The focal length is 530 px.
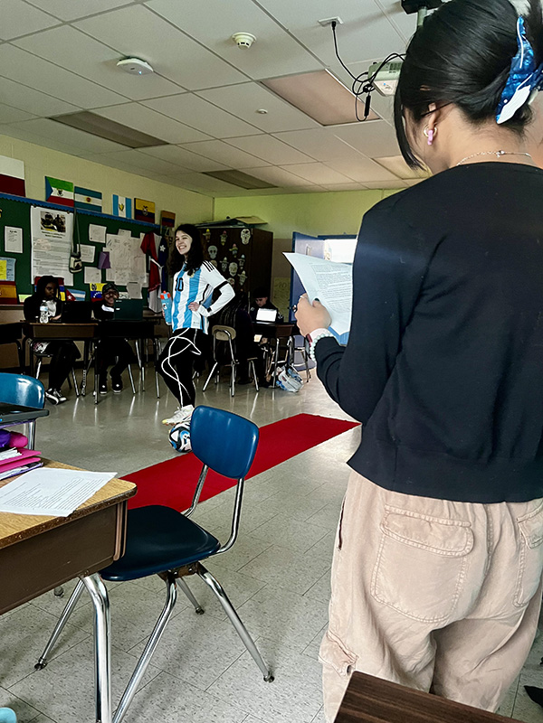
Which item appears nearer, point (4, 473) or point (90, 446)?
point (4, 473)

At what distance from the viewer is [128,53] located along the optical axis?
4.11 m

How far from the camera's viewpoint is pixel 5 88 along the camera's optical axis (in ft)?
16.2

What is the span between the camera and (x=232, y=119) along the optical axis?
5.54 metres

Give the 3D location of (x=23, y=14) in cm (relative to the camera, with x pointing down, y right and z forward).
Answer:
(-233, -167, 355)

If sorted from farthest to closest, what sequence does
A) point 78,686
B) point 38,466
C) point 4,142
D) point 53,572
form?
point 4,142, point 78,686, point 38,466, point 53,572

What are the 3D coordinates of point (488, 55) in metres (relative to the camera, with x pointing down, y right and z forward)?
(-0.39, 0.28, 0.68)

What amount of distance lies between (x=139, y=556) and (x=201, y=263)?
3.17 m

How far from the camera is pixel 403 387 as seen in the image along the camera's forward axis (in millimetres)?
727

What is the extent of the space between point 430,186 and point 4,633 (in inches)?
78.4

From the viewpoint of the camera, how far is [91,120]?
5.86 metres

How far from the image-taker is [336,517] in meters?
3.00

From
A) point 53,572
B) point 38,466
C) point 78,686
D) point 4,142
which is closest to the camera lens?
point 53,572

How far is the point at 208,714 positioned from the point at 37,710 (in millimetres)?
482

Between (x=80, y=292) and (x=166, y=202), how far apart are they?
2349 mm

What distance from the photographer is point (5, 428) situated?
4.54 feet

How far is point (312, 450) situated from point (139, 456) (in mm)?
1374

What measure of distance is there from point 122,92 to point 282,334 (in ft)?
11.2

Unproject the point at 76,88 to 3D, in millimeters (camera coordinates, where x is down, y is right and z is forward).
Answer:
(-2504, -1784, 4840)

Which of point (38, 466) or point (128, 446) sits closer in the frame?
point (38, 466)

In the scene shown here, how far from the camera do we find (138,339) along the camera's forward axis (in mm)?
6449

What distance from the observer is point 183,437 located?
3.93 meters

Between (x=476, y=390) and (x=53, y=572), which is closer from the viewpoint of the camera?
(x=476, y=390)
